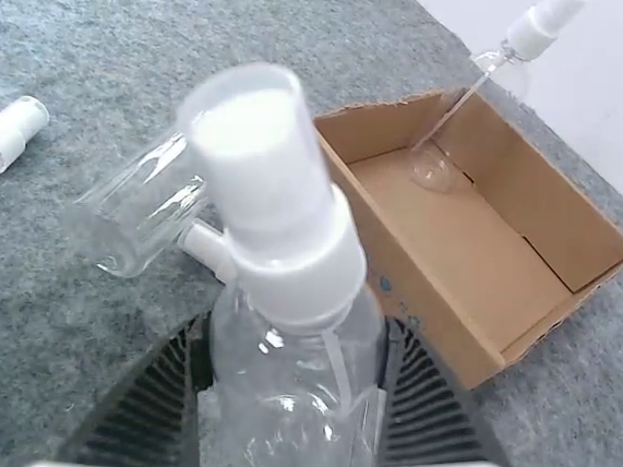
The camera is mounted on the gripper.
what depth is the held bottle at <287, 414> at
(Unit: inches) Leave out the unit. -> 4.8
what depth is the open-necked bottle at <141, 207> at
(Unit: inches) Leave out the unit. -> 10.3
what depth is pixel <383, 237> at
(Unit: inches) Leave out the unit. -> 9.4
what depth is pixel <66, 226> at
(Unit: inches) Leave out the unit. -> 9.5
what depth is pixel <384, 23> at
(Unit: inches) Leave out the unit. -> 18.8
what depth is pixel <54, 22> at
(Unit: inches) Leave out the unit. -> 12.6
